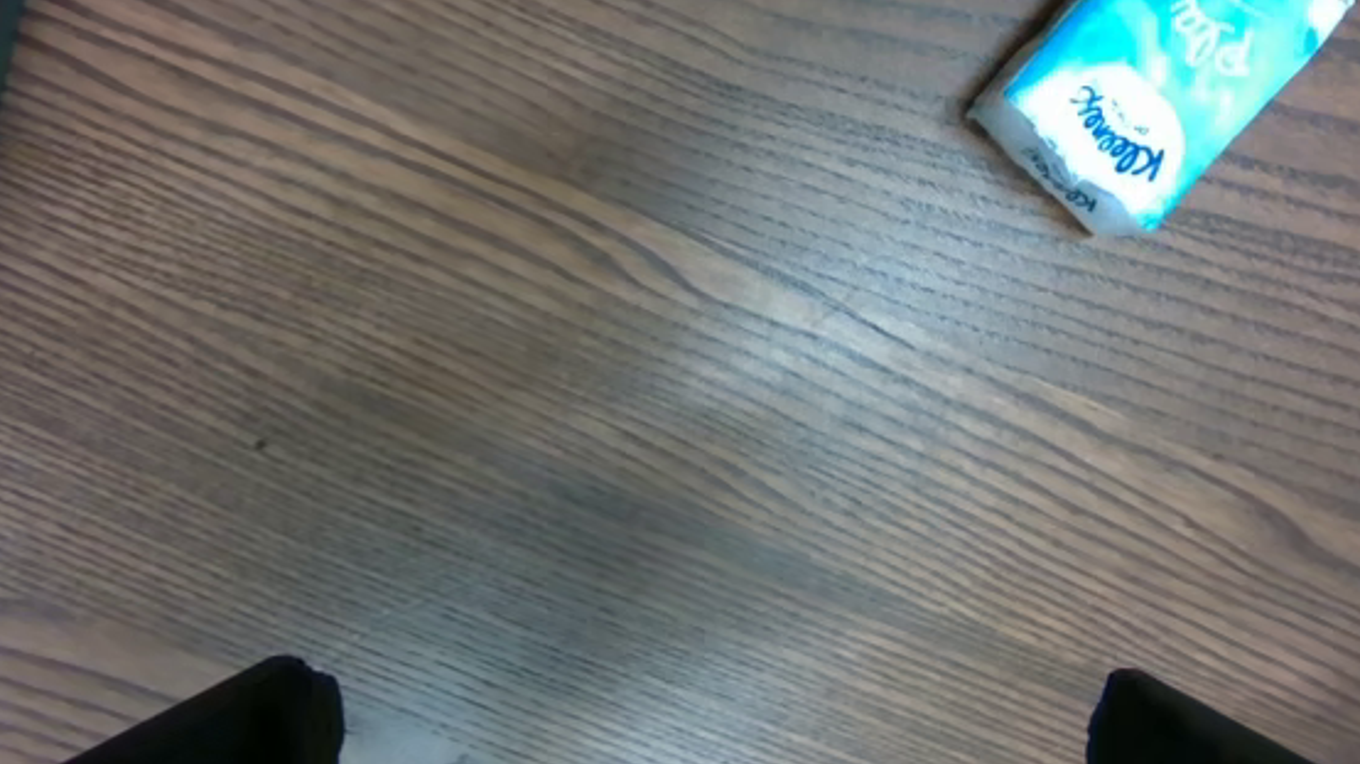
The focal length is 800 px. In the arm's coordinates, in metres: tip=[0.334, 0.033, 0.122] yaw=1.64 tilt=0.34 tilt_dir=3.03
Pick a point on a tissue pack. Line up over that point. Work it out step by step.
Tissue pack: at (1142, 79)
Spot straight below the gripper: (674, 487)
Gap right in the image ≈ 0.109 m
Gap up in the image ≈ 0.104 m
Image right, in the arm's axes = (cos(yaw), sin(yaw)) = (cos(1.64), sin(1.64)) = (-0.069, 0.998)
Image up, in the arm's axes = (-sin(yaw), cos(yaw)) = (-0.998, -0.069)
Move = gap right × image right + gap up × image up = 0.109 × (-0.069, 0.998) + 0.104 × (-0.998, -0.069) = (-0.111, 0.102) m
Target = tip + move = (0.334, 0.033) + (-0.111, 0.102) = (0.223, 0.135) m
Distance to move = √((-0.111)² + 0.102²) = 0.151 m
Already lined up (within 0.02 m)? 0.151 ≥ 0.02, so no
